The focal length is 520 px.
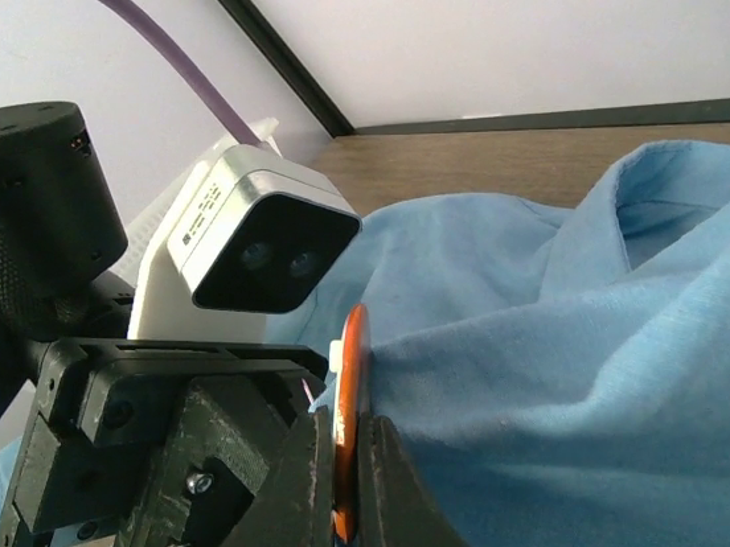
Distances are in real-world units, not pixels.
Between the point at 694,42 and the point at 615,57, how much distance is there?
0.053 metres

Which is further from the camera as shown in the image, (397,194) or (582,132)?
(397,194)

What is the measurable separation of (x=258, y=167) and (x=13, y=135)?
8.4cm

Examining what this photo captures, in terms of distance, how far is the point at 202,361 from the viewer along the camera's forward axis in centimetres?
14.8

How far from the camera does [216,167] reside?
5.58 inches

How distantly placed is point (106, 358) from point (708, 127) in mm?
297

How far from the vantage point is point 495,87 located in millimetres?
453

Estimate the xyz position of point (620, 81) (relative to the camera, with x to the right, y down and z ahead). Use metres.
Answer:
(0.173, -0.130, 0.345)

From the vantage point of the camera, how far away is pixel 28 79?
2.074 feet

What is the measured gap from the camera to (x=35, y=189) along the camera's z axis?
16.4cm

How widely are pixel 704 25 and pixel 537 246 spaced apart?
14.9 centimetres

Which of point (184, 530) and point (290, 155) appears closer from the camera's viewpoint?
point (184, 530)

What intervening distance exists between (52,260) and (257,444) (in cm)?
10.4

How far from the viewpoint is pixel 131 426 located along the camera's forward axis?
135 mm

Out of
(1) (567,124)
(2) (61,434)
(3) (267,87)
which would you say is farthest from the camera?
(3) (267,87)

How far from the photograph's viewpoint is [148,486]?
146mm

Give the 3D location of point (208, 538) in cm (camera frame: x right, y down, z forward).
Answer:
(-4.4, 7.4, 14.3)

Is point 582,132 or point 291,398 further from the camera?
point 582,132

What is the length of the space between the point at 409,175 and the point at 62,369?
38.0cm

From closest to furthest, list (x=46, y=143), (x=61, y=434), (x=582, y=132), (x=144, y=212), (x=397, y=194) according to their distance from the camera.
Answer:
(x=61, y=434)
(x=46, y=143)
(x=582, y=132)
(x=397, y=194)
(x=144, y=212)

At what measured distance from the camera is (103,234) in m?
0.187

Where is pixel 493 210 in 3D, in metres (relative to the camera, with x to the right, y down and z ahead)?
(0.077, -0.038, 0.308)

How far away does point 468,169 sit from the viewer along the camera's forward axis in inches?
15.95
